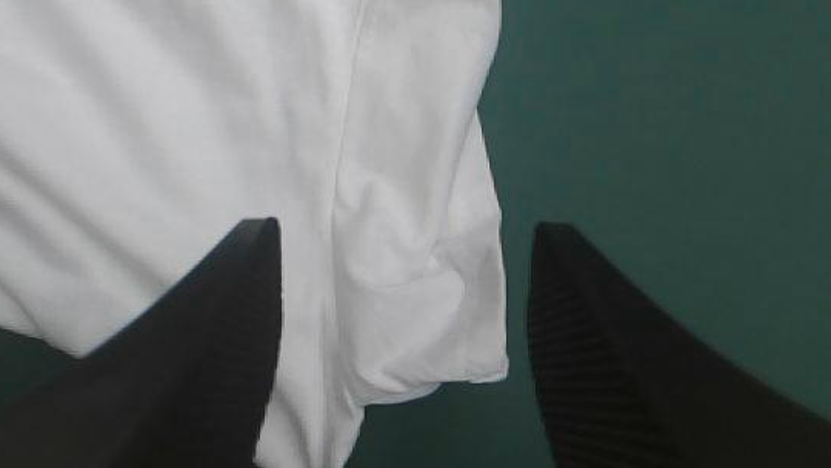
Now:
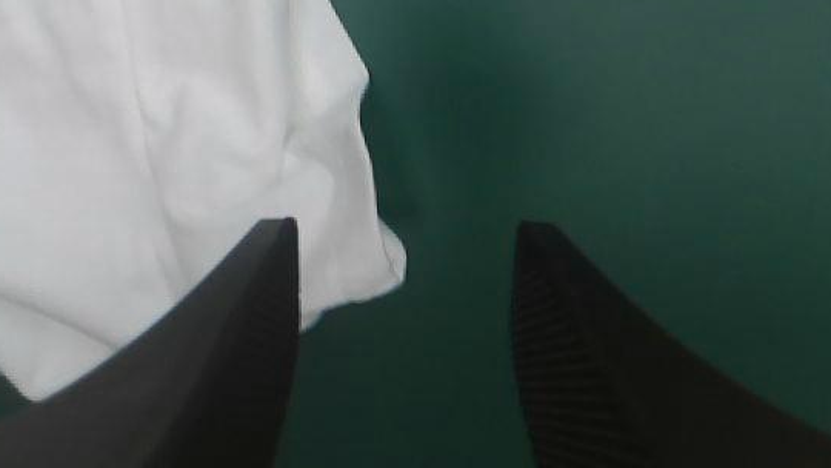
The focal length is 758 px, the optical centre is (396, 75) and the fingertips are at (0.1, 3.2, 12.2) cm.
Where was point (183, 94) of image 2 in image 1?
[371, 189]
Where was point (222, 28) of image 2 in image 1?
[412, 147]
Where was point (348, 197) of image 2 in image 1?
[479, 299]
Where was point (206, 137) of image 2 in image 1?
[382, 226]
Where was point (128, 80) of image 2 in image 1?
[333, 166]
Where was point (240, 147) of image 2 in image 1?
[403, 241]
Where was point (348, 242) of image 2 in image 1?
[475, 333]
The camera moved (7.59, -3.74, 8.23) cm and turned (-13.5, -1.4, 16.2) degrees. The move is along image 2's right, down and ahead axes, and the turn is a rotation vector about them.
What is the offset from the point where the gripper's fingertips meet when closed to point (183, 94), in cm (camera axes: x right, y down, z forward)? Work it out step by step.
Match in image 1: (371, 189)
Lens distortion: small
With the camera's turn undone = (371, 189) rotated by (13.5, 1.4, -16.2) degrees = (397, 12)
Shift in x = 397 - 183 = 214 px
Pixels from centre = 397 - 396 = 1 px
Depth = (focal length * move right - pixels from centre * move ahead) / shift = (758 * 7.59 - 1 * 8.23) / 214 = (5753.22 - 8.23) / 214 = 5744.99 / 214 = 26.8 cm
Right of the camera = (x - centre x) * depth / focal length = (183 - 396) * 26.8 / 758 = -7.5 cm
Down from the camera = (y - centre y) * depth / focal length = (94 - 75) * 26.8 / 758 = 0.7 cm
From the fingertips = (right, down, depth) - fingertips = (-7.5, 0.7, 26.8) - (0.1, 3.2, 12.2) = (-7.6, -2.5, 14.6) cm
Between the fingers? no
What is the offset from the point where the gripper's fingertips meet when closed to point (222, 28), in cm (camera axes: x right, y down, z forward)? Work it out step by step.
Match in image 1: (412, 147)
Lens distortion: small
With the camera's turn undone = (412, 147) rotated by (13.5, 1.4, -16.2) degrees = (425, -40)
Shift in x = 425 - 222 = 203 px
Pixels from centre = 425 - 396 = 29 px
Depth = (focal length * move right - pixels from centre * move ahead) / shift = (758 * 7.59 - 29 * 8.23) / 203 = (5753.22 - 238.67) / 203 = 5514.55 / 203 = 27.2 cm
Right of the camera = (x - centre x) * depth / focal length = (222 - 396) * 27.2 / 758 = -6.2 cm
Down from the camera = (y - centre y) * depth / focal length = (28 - 75) * 27.2 / 758 = -1.7 cm
From the fingertips = (right, down, depth) - fingertips = (-6.2, -1.7, 27.2) - (0.1, 3.2, 12.2) = (-6.3, -4.9, 15.0) cm
Between the fingers? no
